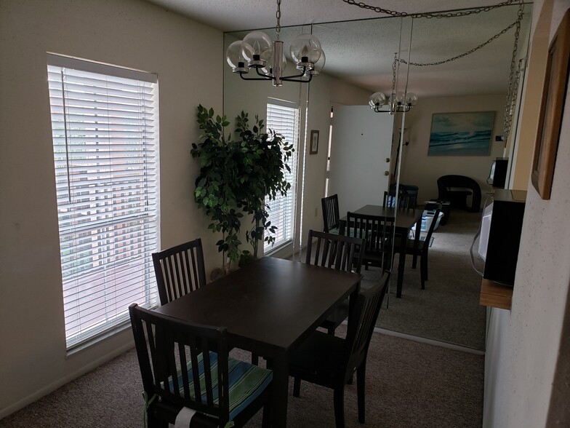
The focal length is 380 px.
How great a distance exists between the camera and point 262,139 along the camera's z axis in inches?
135

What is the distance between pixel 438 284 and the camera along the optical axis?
10.8 ft

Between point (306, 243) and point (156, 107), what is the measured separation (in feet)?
6.10

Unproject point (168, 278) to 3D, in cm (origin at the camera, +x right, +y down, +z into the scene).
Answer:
(-68, 37, 221)

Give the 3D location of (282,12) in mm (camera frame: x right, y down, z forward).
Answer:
(-19, -1495, 2830)

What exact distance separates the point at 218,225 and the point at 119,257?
33.5 inches

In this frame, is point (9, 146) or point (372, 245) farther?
point (372, 245)

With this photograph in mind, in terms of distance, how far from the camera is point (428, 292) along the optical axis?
3.42 metres

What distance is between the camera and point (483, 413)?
2211 millimetres

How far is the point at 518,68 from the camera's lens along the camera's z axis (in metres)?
2.67

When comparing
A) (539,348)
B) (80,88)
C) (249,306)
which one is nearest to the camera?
(539,348)

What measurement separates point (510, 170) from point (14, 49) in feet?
10.1

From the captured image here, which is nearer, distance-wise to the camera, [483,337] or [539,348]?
[539,348]

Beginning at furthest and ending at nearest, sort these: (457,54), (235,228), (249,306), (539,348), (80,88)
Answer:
(235,228), (457,54), (80,88), (249,306), (539,348)

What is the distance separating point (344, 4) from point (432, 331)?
8.51ft

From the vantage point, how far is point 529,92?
6.74ft

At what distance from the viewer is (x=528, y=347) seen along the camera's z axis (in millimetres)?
815

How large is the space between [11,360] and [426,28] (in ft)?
11.3

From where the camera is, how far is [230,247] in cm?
344

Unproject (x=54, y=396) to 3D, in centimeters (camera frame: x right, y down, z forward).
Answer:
(-139, 110, 229)

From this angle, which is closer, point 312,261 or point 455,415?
point 455,415

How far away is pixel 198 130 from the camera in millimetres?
3262

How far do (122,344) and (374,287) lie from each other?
2.00 metres
